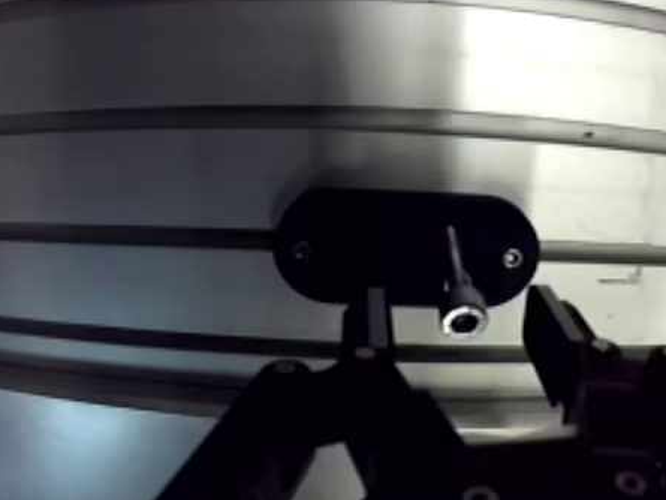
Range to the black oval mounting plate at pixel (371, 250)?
21.7 centimetres
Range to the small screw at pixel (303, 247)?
21.8 centimetres
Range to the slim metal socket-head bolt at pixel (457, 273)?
19.5 centimetres
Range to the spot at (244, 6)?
19.8 centimetres
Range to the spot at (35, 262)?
24.2 centimetres
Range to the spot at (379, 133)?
21.2 centimetres
